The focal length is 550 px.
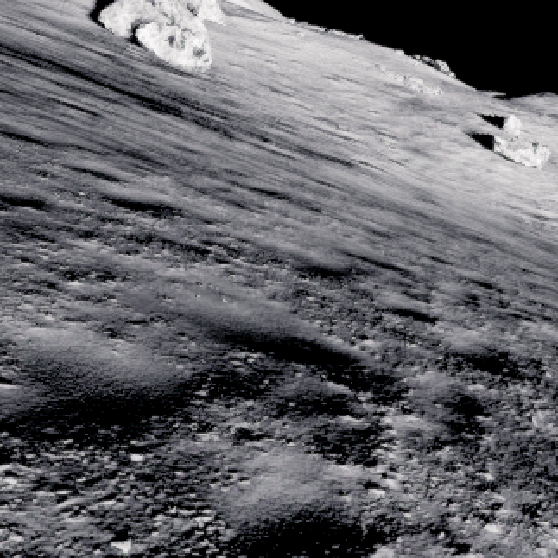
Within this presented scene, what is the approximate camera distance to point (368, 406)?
11.7 feet

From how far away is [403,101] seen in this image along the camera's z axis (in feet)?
131

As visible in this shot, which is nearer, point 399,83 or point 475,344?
point 475,344

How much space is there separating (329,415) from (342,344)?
1259 millimetres

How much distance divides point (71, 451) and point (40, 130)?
273 inches

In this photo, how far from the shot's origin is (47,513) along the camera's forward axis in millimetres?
1965

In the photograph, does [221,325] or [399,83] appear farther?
[399,83]

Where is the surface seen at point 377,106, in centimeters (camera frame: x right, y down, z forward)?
(635, -1066, 3613)

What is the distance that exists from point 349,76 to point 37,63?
2973cm

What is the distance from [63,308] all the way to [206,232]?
2.94 meters

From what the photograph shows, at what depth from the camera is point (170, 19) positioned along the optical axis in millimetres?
26547

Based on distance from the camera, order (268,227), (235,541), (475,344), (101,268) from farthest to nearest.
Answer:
(268,227)
(475,344)
(101,268)
(235,541)

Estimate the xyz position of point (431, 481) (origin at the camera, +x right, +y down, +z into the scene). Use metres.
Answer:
(0.86, 1.14, 2.94)

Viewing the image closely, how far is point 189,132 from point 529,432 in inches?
451

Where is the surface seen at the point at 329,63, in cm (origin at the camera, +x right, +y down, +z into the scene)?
(392, -1569, 4328)

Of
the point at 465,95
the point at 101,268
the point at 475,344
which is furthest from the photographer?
the point at 465,95

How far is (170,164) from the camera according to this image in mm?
9270

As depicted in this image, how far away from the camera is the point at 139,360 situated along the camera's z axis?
3.21 metres

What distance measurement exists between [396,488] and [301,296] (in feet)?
9.06

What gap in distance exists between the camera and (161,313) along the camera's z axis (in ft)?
12.8

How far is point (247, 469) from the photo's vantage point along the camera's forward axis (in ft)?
8.38

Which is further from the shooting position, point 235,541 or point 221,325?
point 221,325

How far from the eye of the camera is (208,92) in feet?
76.6
